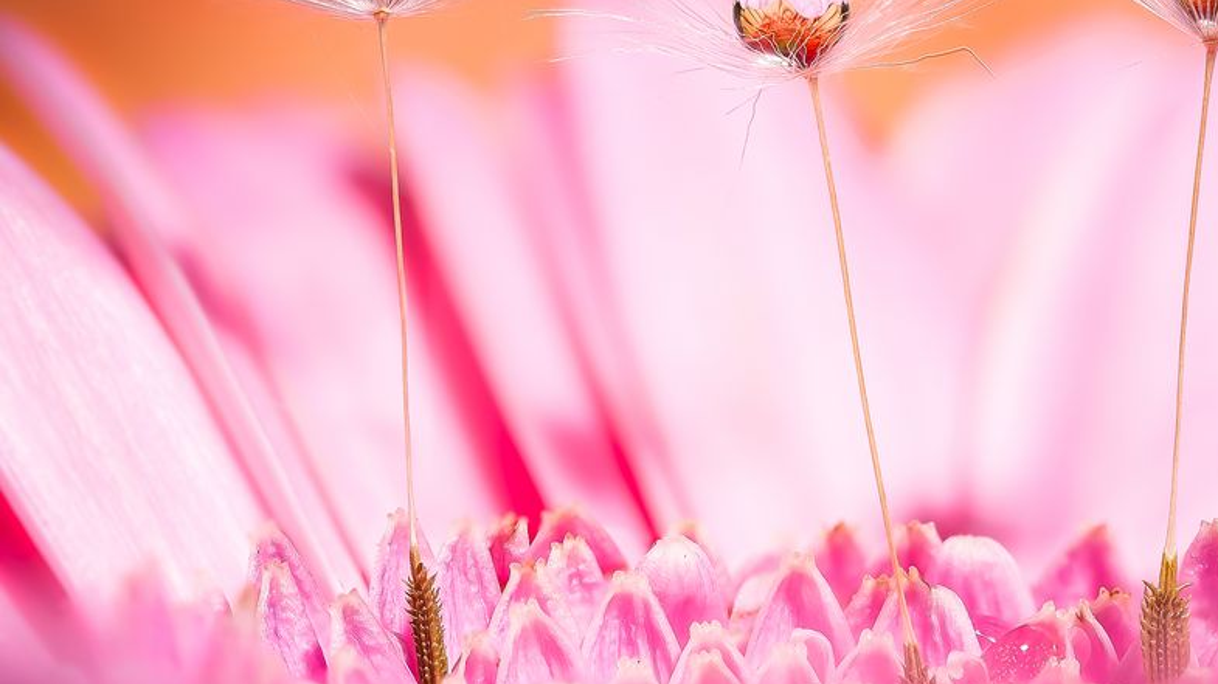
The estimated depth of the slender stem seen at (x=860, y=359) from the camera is 1.8 inches.
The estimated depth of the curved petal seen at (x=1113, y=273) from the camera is 2.2 inches.
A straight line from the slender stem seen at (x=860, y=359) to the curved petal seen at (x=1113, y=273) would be 0.5 inches long.
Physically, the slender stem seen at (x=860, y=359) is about 0.5 inches in length.
